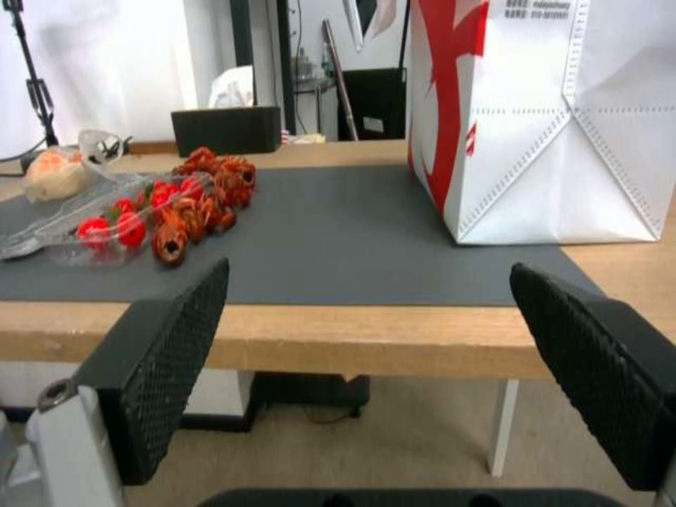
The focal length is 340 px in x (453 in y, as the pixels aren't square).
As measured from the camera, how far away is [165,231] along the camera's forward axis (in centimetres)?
33.3

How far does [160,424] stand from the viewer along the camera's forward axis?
79 millimetres

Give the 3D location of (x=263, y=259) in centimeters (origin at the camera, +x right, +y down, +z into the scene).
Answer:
(-7.8, 0.5, 35.1)

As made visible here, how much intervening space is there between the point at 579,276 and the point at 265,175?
0.49m

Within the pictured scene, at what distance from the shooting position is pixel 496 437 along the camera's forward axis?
1057mm

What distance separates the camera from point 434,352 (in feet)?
0.77

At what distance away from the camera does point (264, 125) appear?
0.77 metres

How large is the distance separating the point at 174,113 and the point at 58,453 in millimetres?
816

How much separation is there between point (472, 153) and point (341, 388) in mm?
1117

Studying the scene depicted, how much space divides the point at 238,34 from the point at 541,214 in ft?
2.87

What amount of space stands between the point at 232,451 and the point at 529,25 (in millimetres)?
1205

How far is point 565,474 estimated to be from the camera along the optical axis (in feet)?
3.47

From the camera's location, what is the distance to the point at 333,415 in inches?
50.16

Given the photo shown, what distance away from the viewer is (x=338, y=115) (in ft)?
9.52

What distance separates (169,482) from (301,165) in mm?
908

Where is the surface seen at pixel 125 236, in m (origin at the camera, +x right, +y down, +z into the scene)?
(-0.222, -0.013, 0.354)

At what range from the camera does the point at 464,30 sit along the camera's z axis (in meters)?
0.31

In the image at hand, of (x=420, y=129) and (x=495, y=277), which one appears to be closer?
(x=495, y=277)

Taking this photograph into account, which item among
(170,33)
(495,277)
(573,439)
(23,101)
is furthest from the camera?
(573,439)

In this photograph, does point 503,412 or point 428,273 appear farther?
point 503,412

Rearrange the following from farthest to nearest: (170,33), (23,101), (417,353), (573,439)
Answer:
(573,439) → (23,101) → (170,33) → (417,353)

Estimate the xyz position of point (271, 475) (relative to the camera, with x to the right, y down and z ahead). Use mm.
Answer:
(-215, 530, 1081)

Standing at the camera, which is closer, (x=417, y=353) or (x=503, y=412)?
(x=417, y=353)
